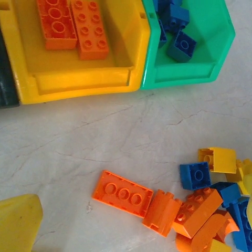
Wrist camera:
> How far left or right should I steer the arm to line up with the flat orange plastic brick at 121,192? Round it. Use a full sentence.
The lateral shift required before the jaws line up with the flat orange plastic brick at 121,192 is 0.02 m to the left.
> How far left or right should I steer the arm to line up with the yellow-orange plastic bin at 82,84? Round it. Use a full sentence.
The lateral shift required before the jaws line up with the yellow-orange plastic bin at 82,84 is 0.06 m to the left.
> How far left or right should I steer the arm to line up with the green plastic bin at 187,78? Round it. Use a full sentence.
The lateral shift required before the jaws line up with the green plastic bin at 187,78 is 0.06 m to the right.
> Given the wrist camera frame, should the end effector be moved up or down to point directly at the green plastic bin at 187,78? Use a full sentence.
The gripper, to aim squarely at the green plastic bin at 187,78, must move in the image up.
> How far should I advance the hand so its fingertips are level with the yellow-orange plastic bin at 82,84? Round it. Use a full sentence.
The fingertips would draw even with the yellow-orange plastic bin at 82,84 after a forward move of 0.13 m.
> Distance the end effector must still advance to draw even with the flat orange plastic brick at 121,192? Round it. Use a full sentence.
In the pointing direction, the distance still to close between the jaws and the flat orange plastic brick at 121,192 is 0.10 m.
